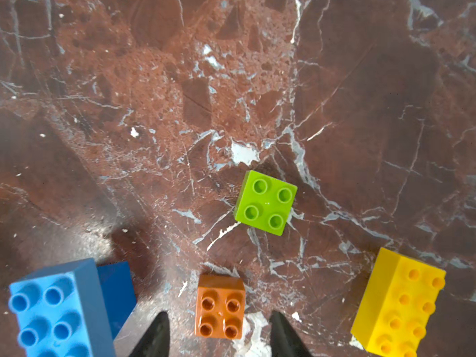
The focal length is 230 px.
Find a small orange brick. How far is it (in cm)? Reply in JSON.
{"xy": [220, 292], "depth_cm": 14.8}
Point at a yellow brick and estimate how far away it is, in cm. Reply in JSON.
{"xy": [406, 283], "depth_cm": 14.7}
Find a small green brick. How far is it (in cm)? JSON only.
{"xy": [265, 201], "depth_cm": 14.3}
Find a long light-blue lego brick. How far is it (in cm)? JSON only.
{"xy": [56, 303], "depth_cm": 10.5}
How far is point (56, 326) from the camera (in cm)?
10.7
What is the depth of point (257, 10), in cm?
15.4
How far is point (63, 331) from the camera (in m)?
0.109
